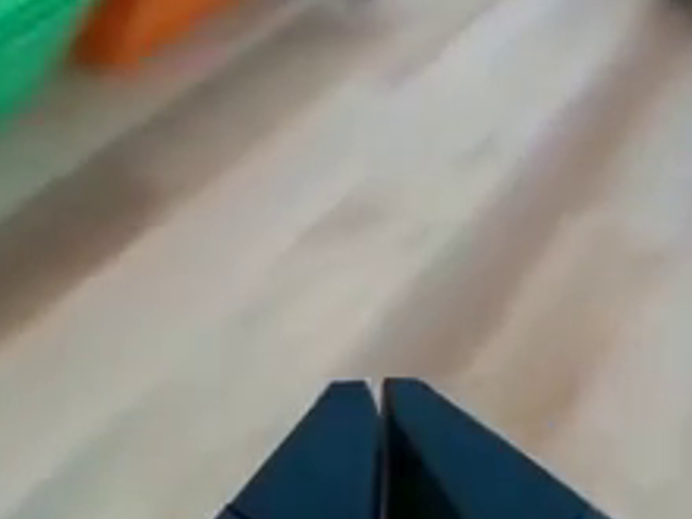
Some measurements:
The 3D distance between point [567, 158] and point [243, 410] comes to 0.256 m.
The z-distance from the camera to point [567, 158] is 0.537 m.
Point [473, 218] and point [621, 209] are 0.096 m apart.
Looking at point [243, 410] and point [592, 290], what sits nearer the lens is point [243, 410].
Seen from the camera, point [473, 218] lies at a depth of 0.474 m.
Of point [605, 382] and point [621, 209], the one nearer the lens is point [605, 382].
